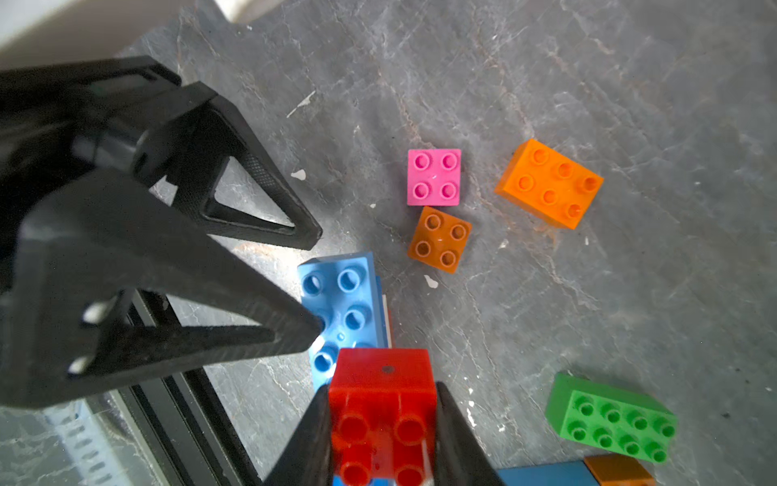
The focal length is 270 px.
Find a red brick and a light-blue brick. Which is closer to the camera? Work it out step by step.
Red brick: at (383, 420), depth ≈ 8.0 cm
Light-blue brick: at (340, 295), depth ≈ 11.7 cm
Depths: 8.0 < 11.7
Answer: red brick
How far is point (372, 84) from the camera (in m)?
0.18
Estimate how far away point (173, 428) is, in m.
0.22
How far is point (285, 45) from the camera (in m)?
0.18
